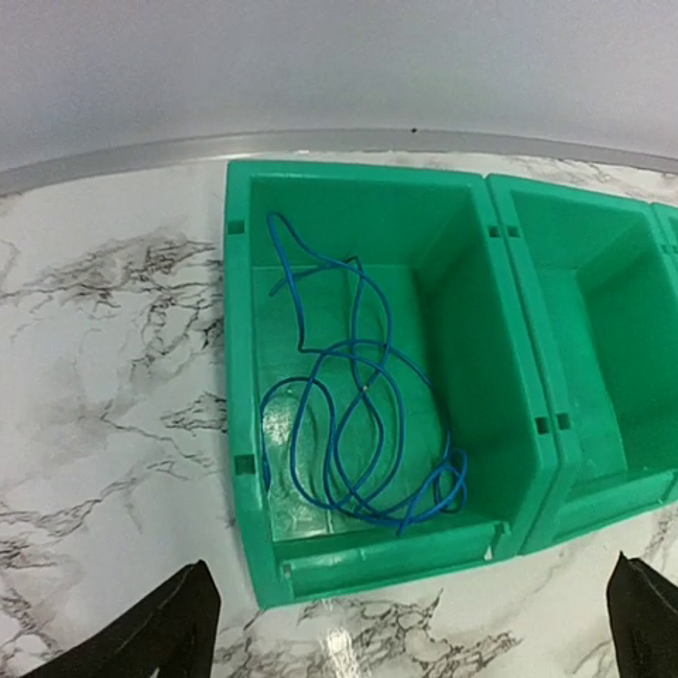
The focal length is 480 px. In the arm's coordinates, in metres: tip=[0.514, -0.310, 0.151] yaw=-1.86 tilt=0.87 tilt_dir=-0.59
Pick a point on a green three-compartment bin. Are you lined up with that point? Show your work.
Green three-compartment bin: pixel (595, 335)
Spot straight below the gripper: (339, 567)
Gap right in the image ≈ 0.175 m
Gap up in the image ≈ 0.137 m
Image right, in the arm's axes = (cos(yaw), sin(yaw)) = (cos(-1.86), sin(-1.86)) = (-0.285, -0.958)
Image up, in the arm's axes = (-sin(yaw), cos(yaw)) = (0.958, -0.285)
Move = gap right · image right + gap up · image up = 0.175 · (-0.285, -0.958) + 0.137 · (0.958, -0.285) = (0.081, -0.207) m
Target = tip + move = (0.514, -0.310) + (0.081, -0.207) = (0.595, -0.517) m
Distance to move = √(0.081² + (-0.207)²) = 0.222 m
Lined up (within 0.02 m)? 0.222 ≥ 0.02, so no
